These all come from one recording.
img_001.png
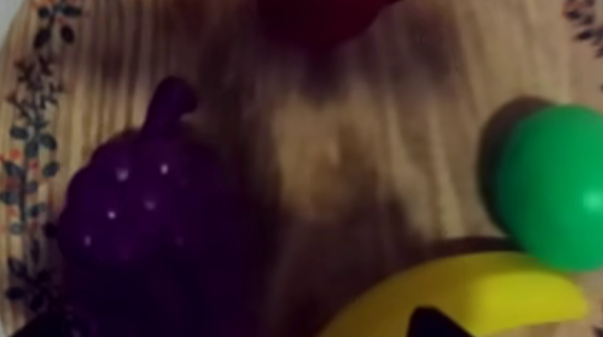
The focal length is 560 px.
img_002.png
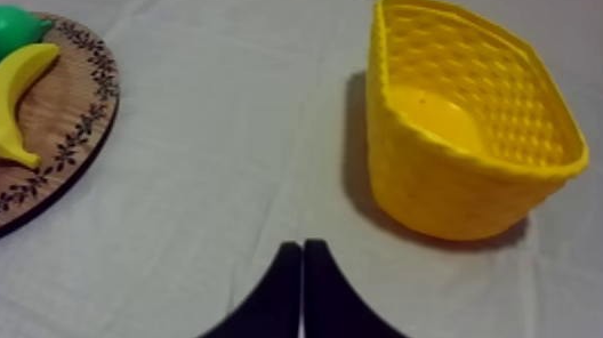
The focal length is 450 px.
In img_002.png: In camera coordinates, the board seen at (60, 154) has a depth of 30.1cm.
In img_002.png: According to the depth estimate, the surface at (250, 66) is 43.3cm from the camera.
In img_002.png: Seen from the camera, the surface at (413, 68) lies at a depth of 44.5cm.
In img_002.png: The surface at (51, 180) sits 28.3cm from the camera.
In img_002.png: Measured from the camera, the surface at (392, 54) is 42.8cm away.
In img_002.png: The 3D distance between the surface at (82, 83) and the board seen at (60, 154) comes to 8.4cm.
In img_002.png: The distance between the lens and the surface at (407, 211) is 31.8cm.
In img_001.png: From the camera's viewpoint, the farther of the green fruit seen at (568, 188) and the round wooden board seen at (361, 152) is the round wooden board.
